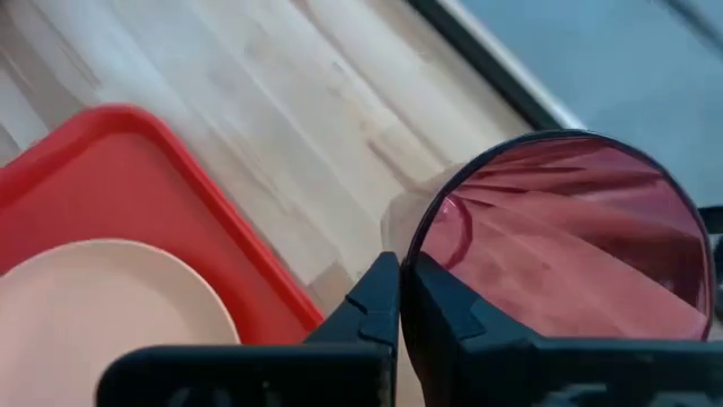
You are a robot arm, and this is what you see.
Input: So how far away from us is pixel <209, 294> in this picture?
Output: Estimated at 31.0 centimeters.
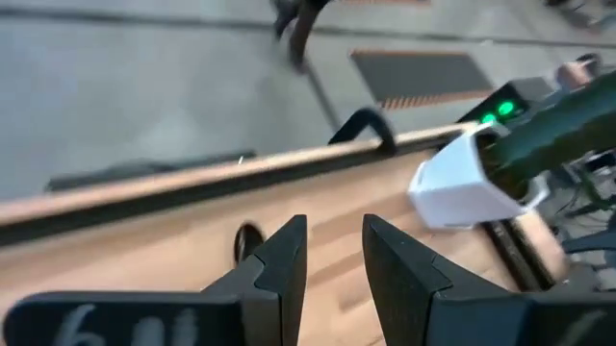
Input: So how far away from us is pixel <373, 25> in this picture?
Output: Estimated at 244.8 centimeters.
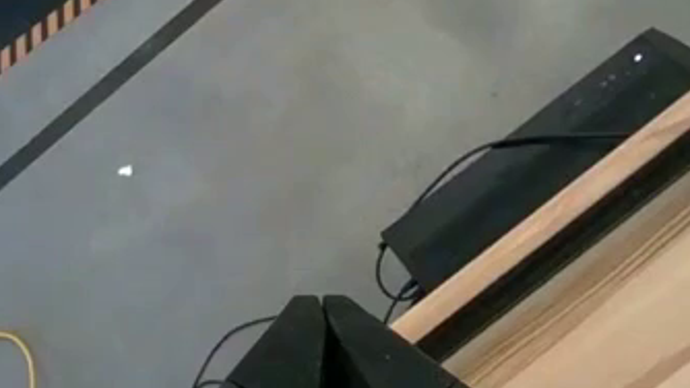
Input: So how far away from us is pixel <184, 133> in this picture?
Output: Estimated at 172.5 centimeters.
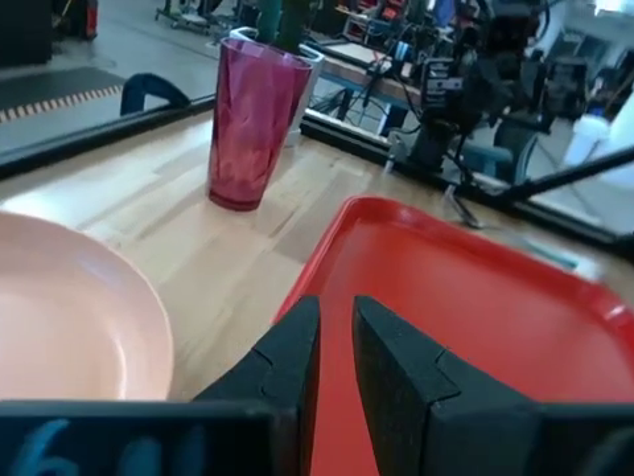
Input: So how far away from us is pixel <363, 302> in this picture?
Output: Estimated at 10.0 centimeters.
